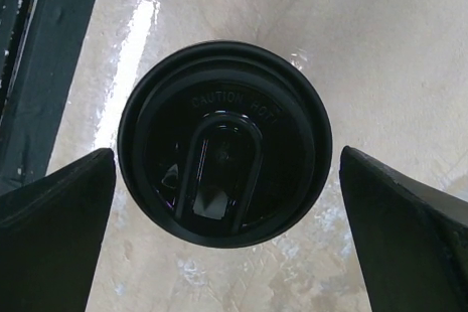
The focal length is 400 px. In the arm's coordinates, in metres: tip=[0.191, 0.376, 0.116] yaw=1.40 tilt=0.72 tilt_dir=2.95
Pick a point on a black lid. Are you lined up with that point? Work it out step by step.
Black lid: at (225, 137)
Where the gripper would land, going straight down: (226, 153)
Error right in the image ≈ 0.000 m
Error up in the image ≈ 0.006 m
Image right, in the arm's axes = (cos(yaw), sin(yaw)) = (cos(1.40), sin(1.40)) = (0.170, 0.985)
Image up, in the arm's axes = (-sin(yaw), cos(yaw)) = (-0.985, 0.170)
Move = error right * image right + error up * image up = 0.000 * (0.170, 0.985) + 0.006 * (-0.985, 0.170) = (-0.006, 0.001) m
Target = tip + move = (0.191, 0.376) + (-0.006, 0.001) = (0.185, 0.377) m
Length of the move = sqrt((-0.006)^2 + 0.001^2) = 0.006 m
Lined up (within 0.02 m)? 0.006 < 0.02, so yes
